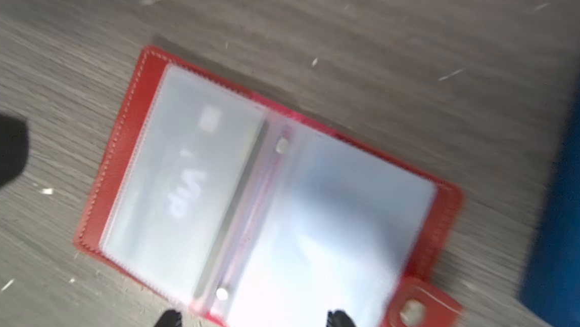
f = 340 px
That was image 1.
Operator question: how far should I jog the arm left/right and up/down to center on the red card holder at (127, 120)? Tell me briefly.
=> Adjust 6.4 cm to the left and 1.4 cm up.
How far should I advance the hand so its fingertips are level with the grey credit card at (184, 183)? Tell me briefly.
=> I'd say 7.8 cm.
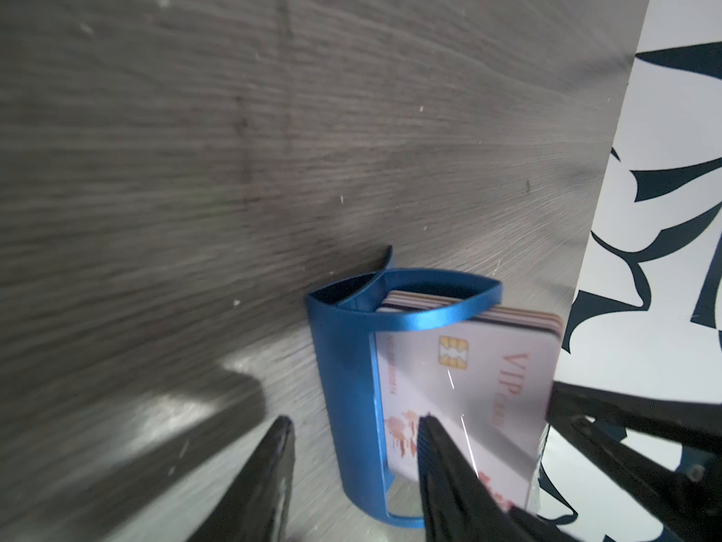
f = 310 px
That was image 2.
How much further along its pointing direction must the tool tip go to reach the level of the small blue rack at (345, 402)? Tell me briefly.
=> Still 1.5 cm.
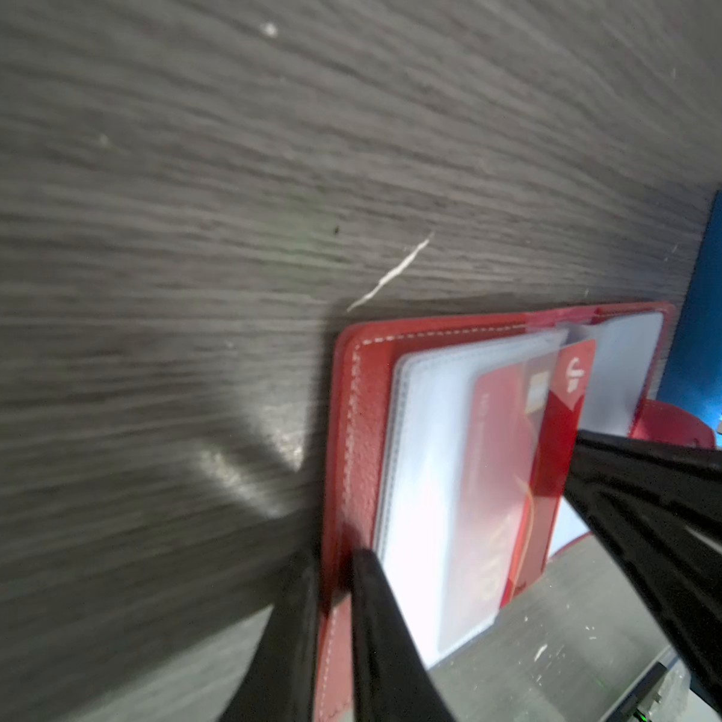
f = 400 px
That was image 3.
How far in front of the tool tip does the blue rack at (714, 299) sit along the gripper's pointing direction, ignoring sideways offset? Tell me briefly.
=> 9.7 cm ahead.
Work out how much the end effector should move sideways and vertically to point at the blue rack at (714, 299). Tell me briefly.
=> 16.7 cm to the right and 2.9 cm up, roughly.
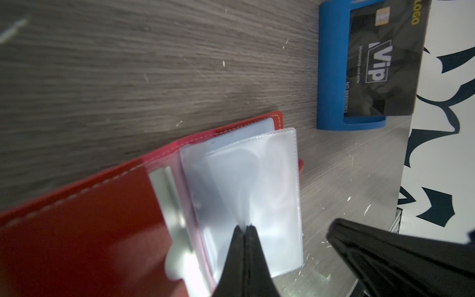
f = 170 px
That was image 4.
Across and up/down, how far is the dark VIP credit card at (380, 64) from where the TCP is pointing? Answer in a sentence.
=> 12.0 cm to the right and 8.0 cm up should do it.
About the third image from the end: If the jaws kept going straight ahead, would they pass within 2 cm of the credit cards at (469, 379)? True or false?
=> False.
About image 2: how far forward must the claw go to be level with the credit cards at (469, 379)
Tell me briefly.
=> Something like 1.0 cm.
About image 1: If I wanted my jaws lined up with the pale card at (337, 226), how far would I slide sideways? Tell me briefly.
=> 3.8 cm to the right, more or less.
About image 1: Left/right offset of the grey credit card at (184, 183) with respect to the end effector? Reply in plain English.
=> Roughly 3.4 cm to the left for the grey credit card at (184, 183).
